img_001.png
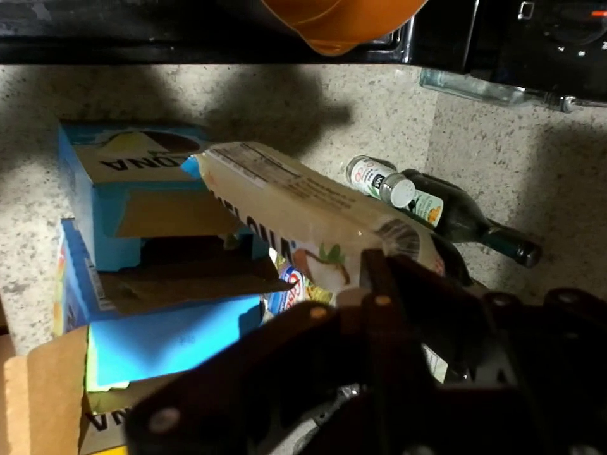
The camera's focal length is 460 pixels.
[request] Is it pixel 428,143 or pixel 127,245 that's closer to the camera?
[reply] Going with pixel 127,245.
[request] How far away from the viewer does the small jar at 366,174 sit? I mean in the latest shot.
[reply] I'd say 645 millimeters.
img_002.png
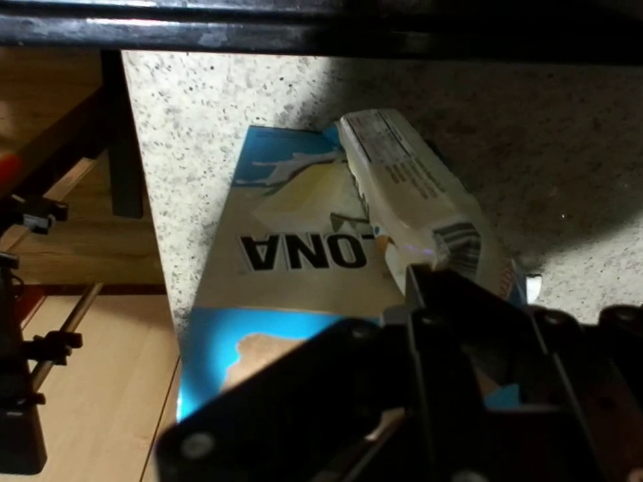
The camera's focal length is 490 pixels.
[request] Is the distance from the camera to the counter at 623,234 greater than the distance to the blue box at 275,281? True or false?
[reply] True
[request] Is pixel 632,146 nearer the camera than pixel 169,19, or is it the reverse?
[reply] Closer: pixel 169,19
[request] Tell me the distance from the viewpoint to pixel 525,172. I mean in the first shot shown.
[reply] 617 millimeters or so.
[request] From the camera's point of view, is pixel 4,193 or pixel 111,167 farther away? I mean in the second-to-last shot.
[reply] The more distant is pixel 4,193.
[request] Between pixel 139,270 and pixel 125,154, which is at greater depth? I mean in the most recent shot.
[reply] The more distant is pixel 139,270.
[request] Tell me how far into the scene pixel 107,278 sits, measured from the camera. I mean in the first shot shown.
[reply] About 323 millimeters.
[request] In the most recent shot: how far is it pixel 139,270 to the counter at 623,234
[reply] Just about 1371 millimeters.
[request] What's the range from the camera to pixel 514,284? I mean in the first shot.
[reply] 664 millimeters from the camera.
